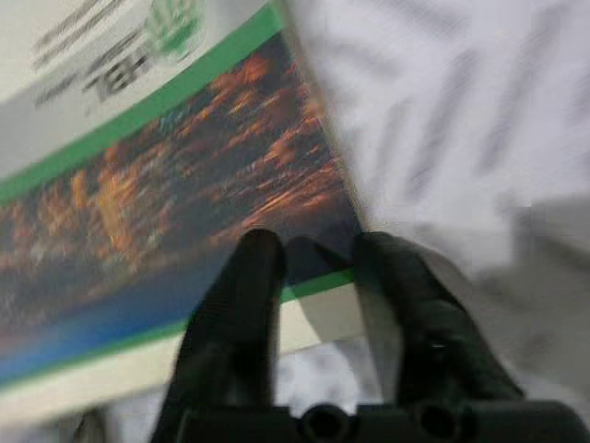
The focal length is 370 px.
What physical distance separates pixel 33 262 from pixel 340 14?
0.533 feet

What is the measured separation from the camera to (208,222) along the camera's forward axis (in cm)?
12.9

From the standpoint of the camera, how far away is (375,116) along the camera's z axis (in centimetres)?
10.5

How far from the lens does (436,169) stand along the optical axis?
0.102 metres

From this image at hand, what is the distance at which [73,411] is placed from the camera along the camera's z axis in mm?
185

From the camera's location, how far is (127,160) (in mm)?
135

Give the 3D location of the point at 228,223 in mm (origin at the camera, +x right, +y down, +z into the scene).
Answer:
(-22, 2, 126)

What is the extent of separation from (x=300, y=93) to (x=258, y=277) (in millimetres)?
58

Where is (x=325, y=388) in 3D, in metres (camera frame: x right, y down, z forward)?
(0.011, 0.060, 0.131)

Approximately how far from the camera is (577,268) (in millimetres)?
91

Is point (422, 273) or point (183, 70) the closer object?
point (422, 273)

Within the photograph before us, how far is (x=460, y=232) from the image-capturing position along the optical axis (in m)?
0.102

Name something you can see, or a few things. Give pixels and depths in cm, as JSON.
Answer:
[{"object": "book", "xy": [139, 194], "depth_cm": 13.7}]

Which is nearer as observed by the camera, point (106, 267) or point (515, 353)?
point (515, 353)

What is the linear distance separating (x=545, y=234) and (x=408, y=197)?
3.5cm

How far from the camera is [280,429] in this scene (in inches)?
2.27

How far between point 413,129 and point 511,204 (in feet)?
0.105

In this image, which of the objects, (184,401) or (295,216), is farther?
(295,216)
